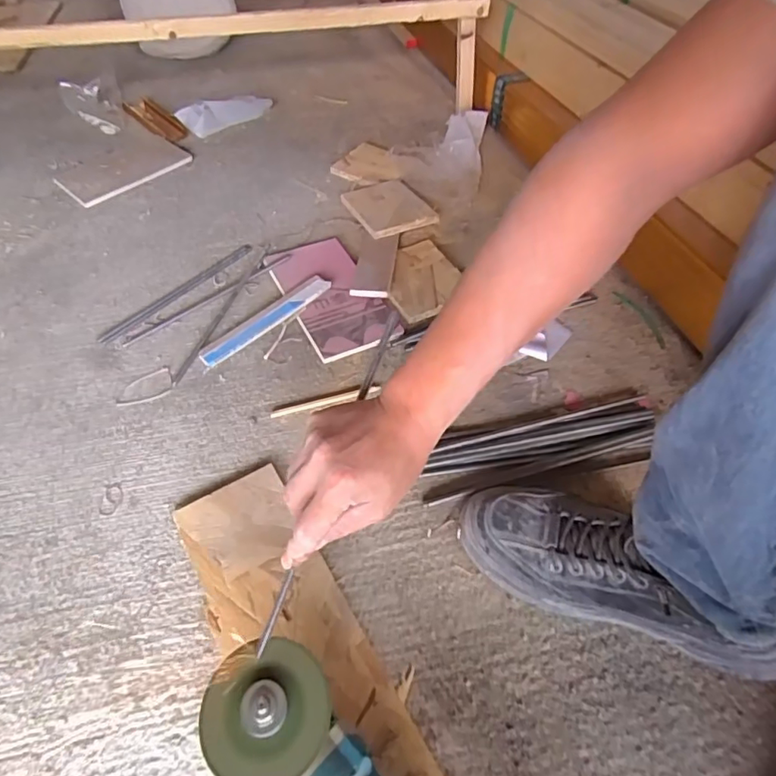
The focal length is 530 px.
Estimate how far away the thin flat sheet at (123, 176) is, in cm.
98.2
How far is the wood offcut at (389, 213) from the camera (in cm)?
85.9
